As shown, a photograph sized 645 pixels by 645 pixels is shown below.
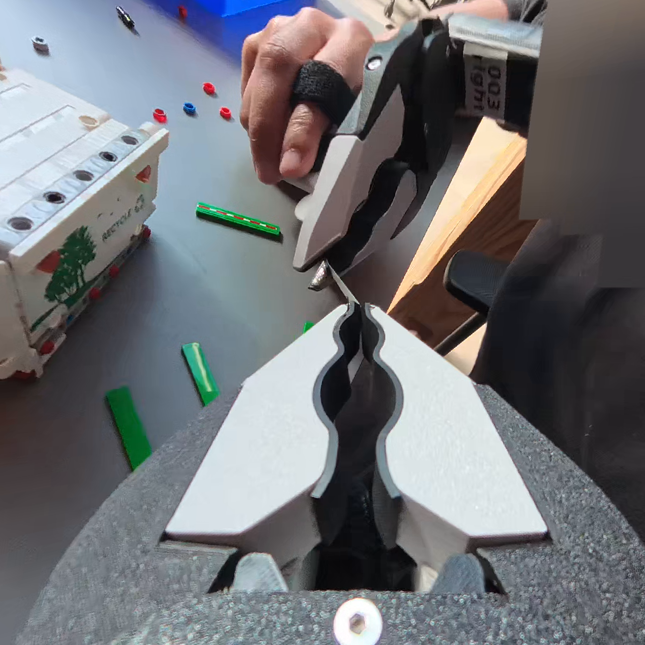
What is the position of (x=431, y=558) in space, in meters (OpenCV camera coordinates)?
(0.020, 0.043, 0.066)

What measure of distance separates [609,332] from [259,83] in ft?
0.761

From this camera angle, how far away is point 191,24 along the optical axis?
0.352 meters

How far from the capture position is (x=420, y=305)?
0.952 metres

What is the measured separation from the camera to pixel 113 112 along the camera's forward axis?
0.267 meters

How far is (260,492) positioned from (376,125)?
17.5cm

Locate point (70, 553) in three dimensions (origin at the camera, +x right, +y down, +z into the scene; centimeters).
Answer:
(-4.0, 3.8, 6.6)

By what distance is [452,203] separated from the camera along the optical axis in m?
1.772

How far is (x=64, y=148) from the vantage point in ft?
0.527

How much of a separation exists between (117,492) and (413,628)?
0.056 m

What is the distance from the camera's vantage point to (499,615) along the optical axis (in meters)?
0.045

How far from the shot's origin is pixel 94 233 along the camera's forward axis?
0.553 ft

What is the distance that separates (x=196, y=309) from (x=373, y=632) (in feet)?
0.594

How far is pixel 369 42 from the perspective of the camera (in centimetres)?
22.3

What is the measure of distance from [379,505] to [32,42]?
33.6 centimetres

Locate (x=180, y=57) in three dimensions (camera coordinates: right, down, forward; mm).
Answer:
(-100, -193, 323)

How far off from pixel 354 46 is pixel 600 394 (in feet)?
0.758

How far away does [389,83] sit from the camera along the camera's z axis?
0.628ft
